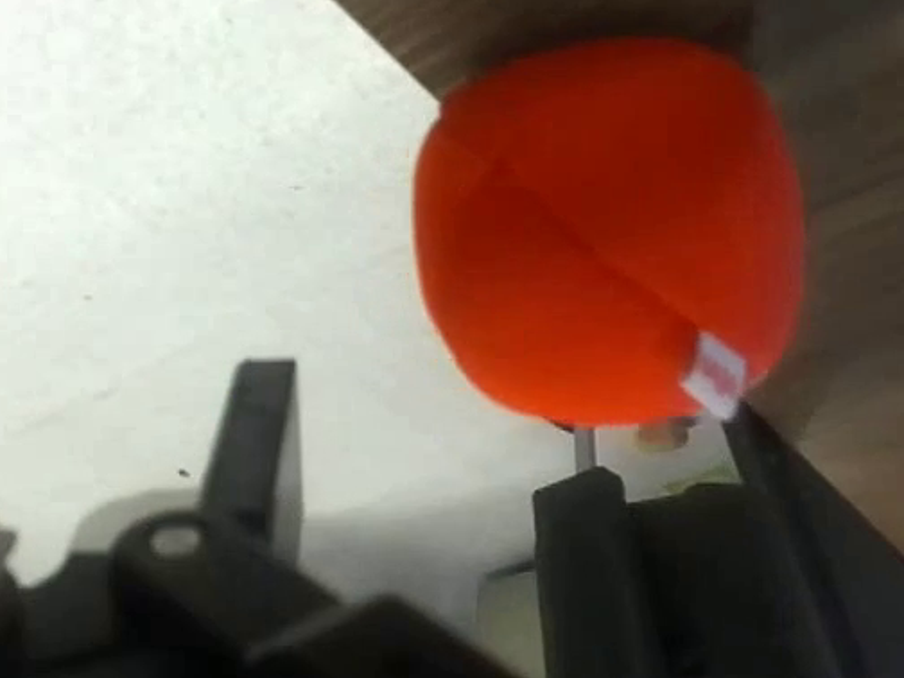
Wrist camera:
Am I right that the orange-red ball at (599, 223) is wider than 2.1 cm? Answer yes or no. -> Yes
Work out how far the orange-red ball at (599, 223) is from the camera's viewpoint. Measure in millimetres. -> Around 153 mm
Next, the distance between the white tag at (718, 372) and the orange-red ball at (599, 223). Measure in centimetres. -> Around 2.3 cm
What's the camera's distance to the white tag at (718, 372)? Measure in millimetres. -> Around 157 mm
